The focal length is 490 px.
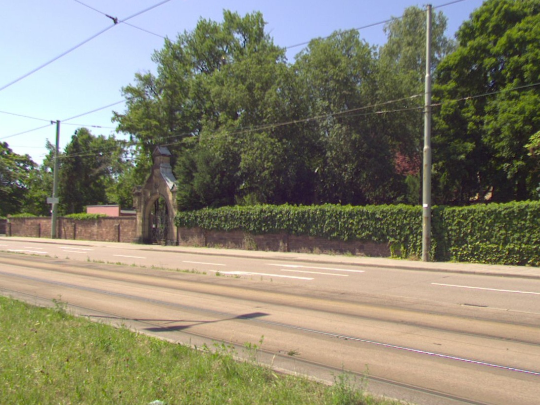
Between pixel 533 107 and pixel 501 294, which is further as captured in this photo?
pixel 533 107

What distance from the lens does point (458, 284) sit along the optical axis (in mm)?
13339

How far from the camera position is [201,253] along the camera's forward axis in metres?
26.0

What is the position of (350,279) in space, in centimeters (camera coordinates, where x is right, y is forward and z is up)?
(243, 1464, -223)

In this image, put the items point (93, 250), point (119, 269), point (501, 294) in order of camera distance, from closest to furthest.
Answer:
point (501, 294) → point (119, 269) → point (93, 250)

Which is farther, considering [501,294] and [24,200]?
[24,200]

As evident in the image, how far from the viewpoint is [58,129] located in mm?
45877

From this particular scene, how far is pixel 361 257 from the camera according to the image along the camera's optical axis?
21733mm

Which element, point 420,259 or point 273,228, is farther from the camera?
point 273,228

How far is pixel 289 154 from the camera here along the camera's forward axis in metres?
29.3

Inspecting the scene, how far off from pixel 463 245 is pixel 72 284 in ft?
47.7

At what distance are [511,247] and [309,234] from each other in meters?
9.88

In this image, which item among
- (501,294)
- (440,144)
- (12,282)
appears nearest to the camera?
(501,294)

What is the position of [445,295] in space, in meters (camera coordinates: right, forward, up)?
(4.11, 11.34, -2.13)

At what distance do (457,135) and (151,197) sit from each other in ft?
75.8

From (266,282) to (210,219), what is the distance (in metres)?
17.3

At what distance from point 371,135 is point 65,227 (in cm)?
2876

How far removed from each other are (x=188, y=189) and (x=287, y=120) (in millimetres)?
7611

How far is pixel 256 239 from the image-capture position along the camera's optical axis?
91.3 feet

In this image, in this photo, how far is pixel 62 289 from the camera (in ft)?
38.1

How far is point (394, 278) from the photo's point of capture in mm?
14721

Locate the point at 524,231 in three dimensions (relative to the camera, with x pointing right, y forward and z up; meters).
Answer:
(9.51, 17.98, -1.06)

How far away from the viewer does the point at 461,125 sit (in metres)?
37.2
